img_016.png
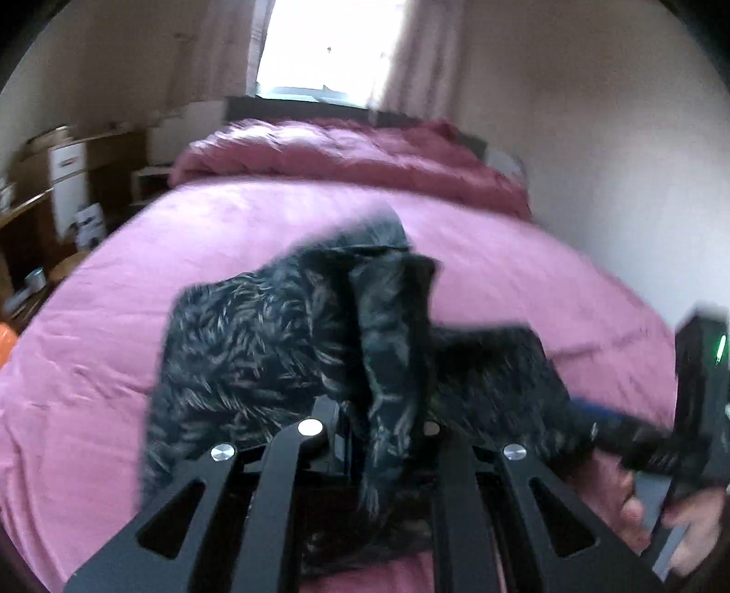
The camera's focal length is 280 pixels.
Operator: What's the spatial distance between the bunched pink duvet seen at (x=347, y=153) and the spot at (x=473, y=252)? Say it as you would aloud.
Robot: seventy-one centimetres
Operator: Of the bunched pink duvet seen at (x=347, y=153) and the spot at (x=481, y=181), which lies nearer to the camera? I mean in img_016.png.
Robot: the bunched pink duvet seen at (x=347, y=153)
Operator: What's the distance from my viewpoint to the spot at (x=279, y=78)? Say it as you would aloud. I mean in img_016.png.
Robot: one hundred forty-one centimetres
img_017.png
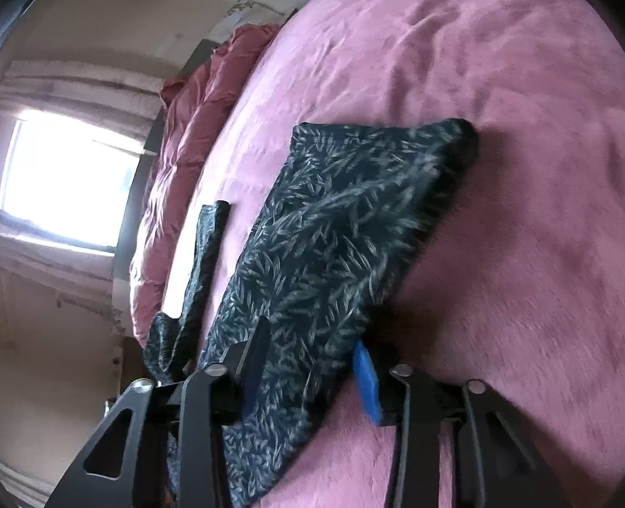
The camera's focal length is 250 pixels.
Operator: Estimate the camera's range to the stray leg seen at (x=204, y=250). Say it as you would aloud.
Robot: thirty centimetres
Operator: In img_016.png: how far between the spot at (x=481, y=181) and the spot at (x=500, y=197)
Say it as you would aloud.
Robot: twelve centimetres
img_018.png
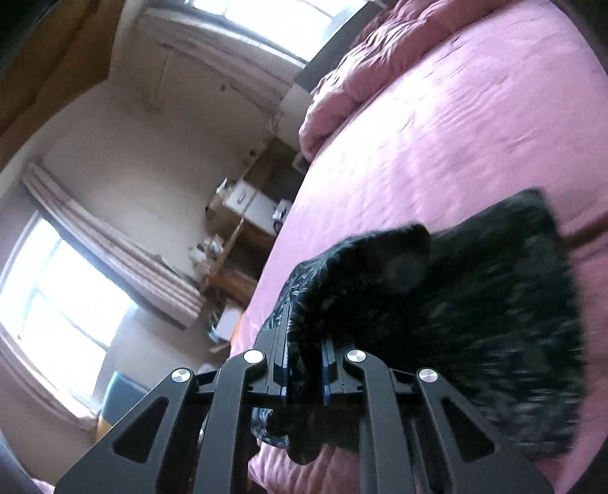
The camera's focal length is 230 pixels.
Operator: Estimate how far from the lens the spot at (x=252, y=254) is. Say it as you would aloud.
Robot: one hundred seventy-seven centimetres
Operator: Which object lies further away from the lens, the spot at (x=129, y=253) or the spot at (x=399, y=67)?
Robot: the spot at (x=129, y=253)
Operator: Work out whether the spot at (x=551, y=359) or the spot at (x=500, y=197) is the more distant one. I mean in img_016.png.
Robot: the spot at (x=500, y=197)
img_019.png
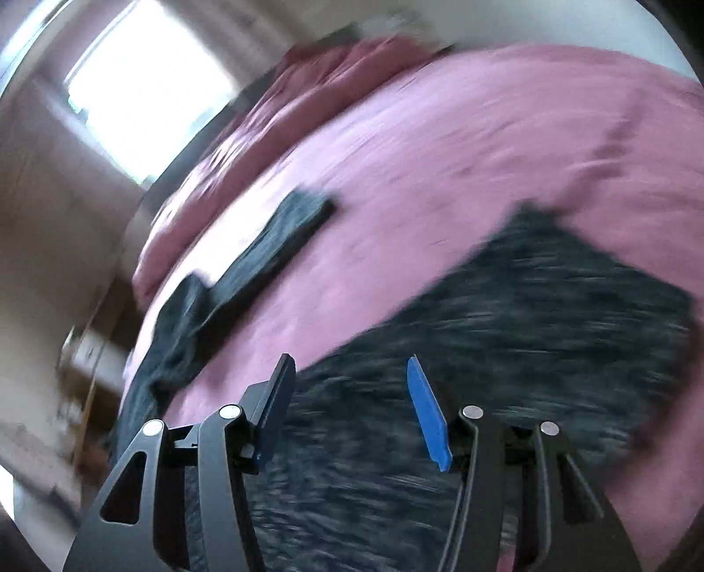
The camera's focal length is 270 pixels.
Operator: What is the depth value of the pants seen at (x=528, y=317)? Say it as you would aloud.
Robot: twelve centimetres
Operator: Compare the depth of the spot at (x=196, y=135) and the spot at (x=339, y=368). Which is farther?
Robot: the spot at (x=196, y=135)
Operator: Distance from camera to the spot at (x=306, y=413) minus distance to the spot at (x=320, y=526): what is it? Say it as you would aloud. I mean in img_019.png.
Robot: six centimetres
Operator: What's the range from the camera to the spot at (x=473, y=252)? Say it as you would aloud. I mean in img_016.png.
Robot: fifty-seven centimetres
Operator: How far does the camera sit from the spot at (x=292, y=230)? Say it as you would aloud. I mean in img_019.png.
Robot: thirty-two centimetres
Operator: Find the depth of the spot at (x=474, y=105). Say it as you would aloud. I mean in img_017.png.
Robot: eight centimetres
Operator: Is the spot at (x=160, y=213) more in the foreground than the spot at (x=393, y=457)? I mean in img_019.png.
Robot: nope
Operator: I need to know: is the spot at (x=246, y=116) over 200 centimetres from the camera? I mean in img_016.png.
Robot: nope
